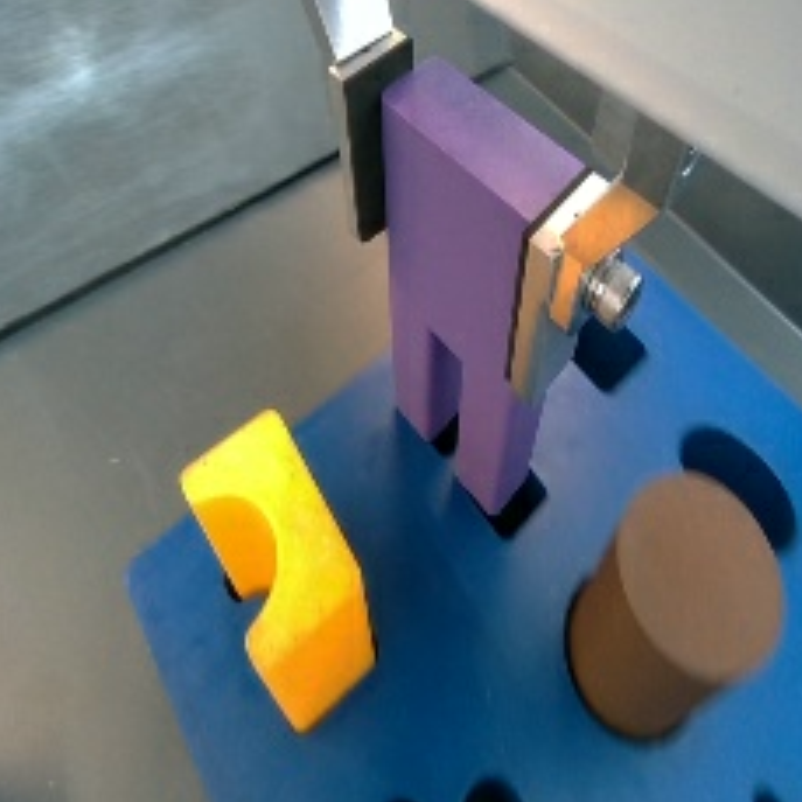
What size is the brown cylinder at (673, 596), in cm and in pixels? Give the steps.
True size ≈ 6.4 cm
Endpoints: (572, 670), (762, 533)
Size in the image = √((762 − 572)² + (670 − 533)²) = 234 px
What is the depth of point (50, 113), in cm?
29.0
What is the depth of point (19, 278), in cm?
28.7
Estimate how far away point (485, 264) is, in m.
0.129
